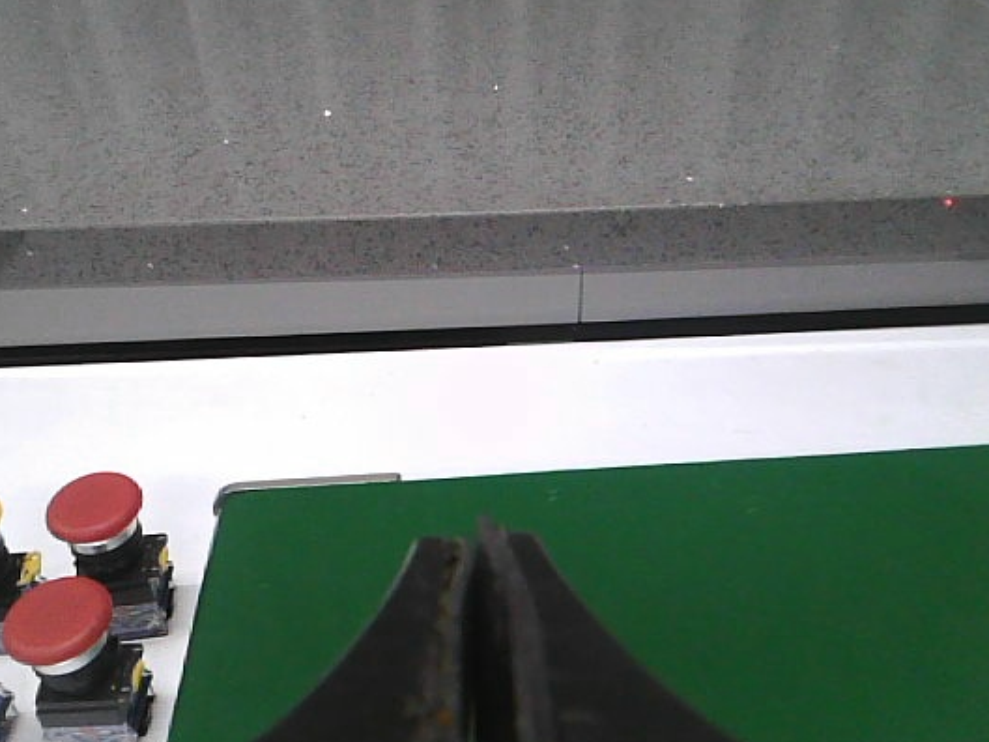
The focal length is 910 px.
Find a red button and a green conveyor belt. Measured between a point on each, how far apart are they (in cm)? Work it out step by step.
Red button: at (96, 505), depth ≈ 38.1 cm
Green conveyor belt: at (855, 612), depth ≈ 33.7 cm
Difference in the image plane ≈ 29.7 cm
Depth difference = 38.1 - 33.7 = 4.4 cm
Straight-line distance = √(difference in the image plane² + depth difference²) = √(29.7² + 4.4²) = 30.0 cm
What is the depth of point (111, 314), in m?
0.571
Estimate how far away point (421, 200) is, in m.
0.536
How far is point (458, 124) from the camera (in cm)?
62.2
